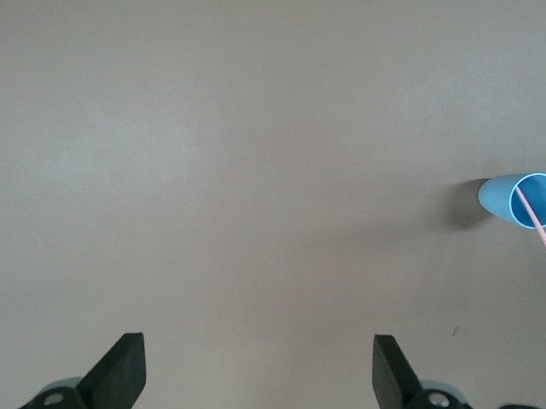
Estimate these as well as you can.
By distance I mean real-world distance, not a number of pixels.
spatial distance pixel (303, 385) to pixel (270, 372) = 6.2 centimeters.
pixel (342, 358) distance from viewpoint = 64.8 centimeters.
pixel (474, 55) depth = 59.2 centimeters.
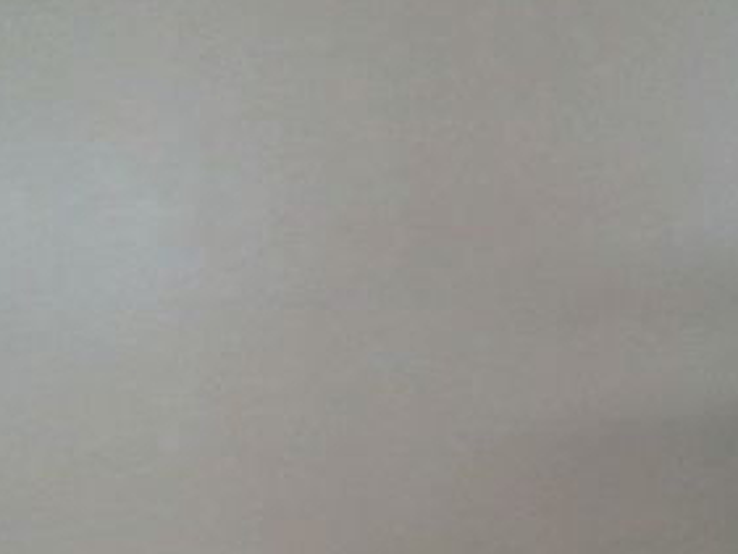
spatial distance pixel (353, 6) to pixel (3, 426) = 29.0 centimeters.
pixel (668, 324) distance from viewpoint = 53.8 centimeters.
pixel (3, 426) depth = 55.2 centimeters.
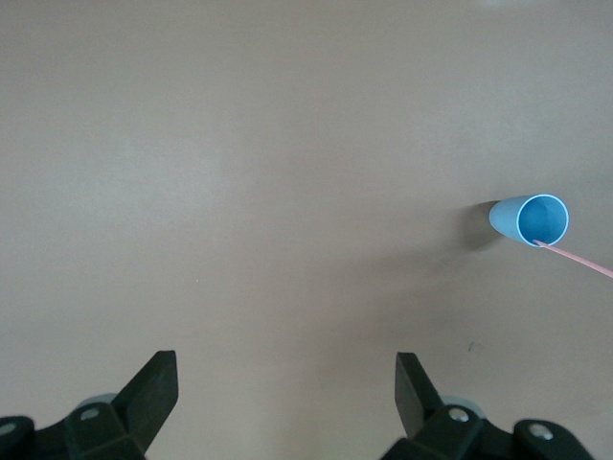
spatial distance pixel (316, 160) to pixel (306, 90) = 11.2 centimeters.
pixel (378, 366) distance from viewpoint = 65.9 centimeters.
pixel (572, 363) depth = 67.3 centimeters.
